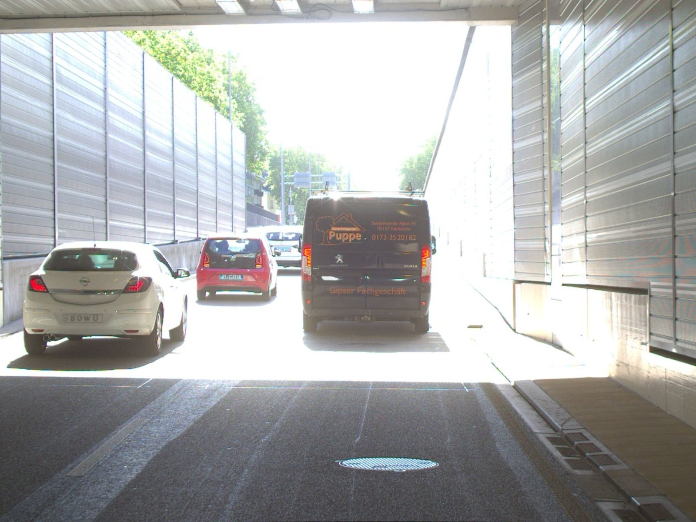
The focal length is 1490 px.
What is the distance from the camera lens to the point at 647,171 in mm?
14024

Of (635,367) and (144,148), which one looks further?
(144,148)

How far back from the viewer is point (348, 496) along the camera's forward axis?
889 cm

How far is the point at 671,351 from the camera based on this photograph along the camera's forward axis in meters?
12.8

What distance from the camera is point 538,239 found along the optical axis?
73.7 feet

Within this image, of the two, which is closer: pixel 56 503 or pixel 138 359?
pixel 56 503

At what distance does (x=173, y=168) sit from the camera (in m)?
40.9

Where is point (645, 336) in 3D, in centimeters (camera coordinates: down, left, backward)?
(71, -283, -1414)

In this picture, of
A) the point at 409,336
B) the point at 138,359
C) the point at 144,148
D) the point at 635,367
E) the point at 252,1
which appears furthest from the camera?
the point at 144,148

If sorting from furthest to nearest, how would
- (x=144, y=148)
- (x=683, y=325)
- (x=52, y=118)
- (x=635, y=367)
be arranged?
(x=144, y=148)
(x=52, y=118)
(x=635, y=367)
(x=683, y=325)

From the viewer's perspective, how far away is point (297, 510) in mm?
8570

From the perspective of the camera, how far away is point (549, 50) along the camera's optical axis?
21550 mm

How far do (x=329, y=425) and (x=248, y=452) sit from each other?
176 centimetres

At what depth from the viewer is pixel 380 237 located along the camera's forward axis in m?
22.5

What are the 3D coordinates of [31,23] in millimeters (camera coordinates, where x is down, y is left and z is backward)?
(-3660, 4923, -23223)

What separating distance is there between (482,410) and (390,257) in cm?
913

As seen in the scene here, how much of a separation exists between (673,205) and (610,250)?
11.6ft

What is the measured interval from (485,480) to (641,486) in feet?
3.25

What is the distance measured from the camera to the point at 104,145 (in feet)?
105

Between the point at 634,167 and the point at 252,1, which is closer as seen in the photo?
the point at 634,167

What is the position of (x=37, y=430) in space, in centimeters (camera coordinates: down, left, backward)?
(131, 241, -1162)

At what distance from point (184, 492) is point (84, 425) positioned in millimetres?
3146

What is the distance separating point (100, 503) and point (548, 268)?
1391 centimetres
